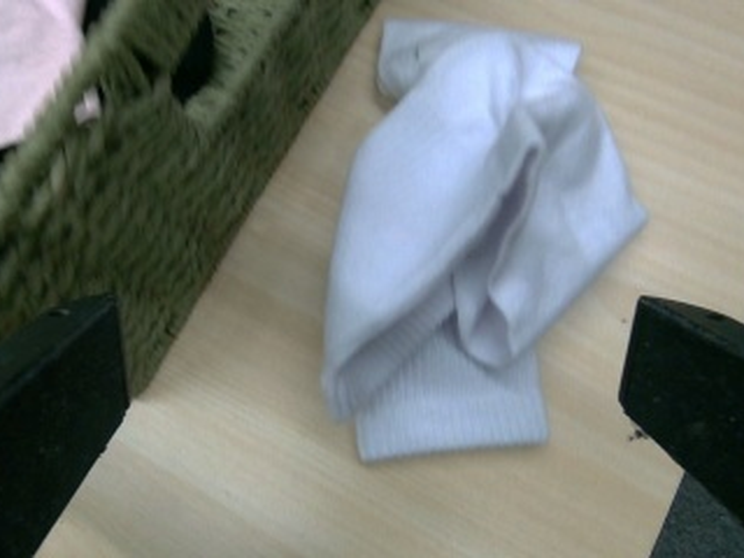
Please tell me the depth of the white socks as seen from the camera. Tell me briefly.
168 millimeters from the camera.
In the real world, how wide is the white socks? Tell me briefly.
Somewhere near 96 millimeters.
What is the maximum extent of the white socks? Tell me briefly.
Around 158 millimeters long.
